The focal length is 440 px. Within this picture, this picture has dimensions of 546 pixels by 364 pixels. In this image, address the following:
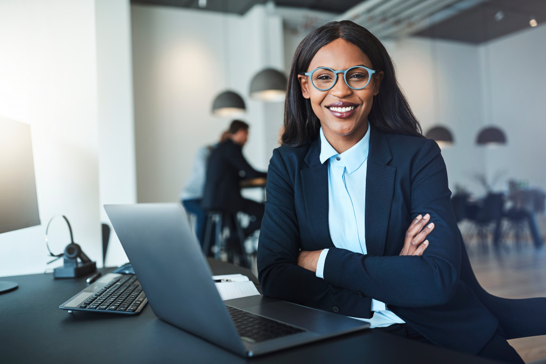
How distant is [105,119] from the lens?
477cm

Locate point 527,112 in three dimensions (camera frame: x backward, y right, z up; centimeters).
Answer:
(-709, 409, 112)

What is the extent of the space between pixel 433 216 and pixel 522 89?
719 centimetres

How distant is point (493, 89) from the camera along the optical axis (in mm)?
8469

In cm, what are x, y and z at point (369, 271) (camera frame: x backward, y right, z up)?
(-104, 23, -21)

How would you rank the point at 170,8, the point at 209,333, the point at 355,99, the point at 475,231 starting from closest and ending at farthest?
the point at 209,333, the point at 355,99, the point at 170,8, the point at 475,231

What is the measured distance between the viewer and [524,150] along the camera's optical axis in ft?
23.7

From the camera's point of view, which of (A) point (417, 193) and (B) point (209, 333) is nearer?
(B) point (209, 333)

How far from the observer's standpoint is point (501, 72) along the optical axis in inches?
321

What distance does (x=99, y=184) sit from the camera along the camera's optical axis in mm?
1829

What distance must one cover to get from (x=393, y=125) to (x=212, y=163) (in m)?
3.36

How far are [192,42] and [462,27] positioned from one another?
5009 mm

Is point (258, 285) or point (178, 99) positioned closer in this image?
point (258, 285)

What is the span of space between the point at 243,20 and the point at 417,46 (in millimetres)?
3625

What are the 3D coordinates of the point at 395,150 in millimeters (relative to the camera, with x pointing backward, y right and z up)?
(-1271, 355, 92)

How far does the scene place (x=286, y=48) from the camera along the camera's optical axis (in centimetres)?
771

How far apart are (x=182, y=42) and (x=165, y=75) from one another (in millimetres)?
634

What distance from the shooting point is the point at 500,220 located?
283 inches

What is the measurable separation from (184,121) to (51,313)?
6236mm

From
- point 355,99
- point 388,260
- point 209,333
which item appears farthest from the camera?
point 355,99

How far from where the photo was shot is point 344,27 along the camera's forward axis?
4.13 ft

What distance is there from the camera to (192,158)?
707 centimetres

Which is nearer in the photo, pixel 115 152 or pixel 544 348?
pixel 544 348
